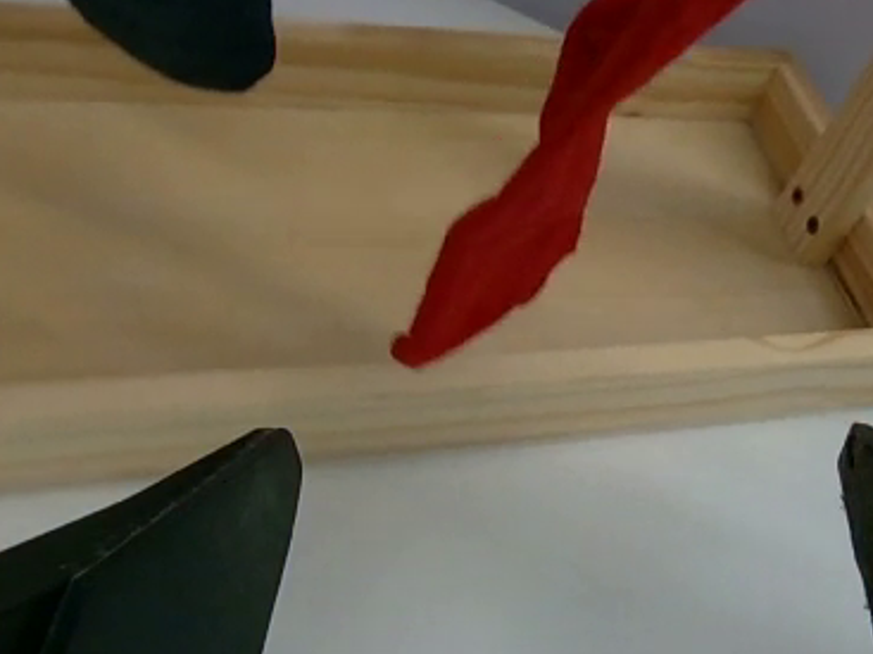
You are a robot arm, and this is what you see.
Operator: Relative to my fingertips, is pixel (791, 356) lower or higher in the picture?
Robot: higher
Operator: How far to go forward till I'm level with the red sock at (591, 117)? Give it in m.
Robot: 0.068 m
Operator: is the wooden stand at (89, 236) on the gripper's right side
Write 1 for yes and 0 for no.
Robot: 0
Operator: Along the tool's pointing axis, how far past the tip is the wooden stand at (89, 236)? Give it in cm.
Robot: 22.3 cm
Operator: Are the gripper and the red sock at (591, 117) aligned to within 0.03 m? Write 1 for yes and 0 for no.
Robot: 1
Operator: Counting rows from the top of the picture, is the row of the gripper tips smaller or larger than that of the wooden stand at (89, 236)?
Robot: larger
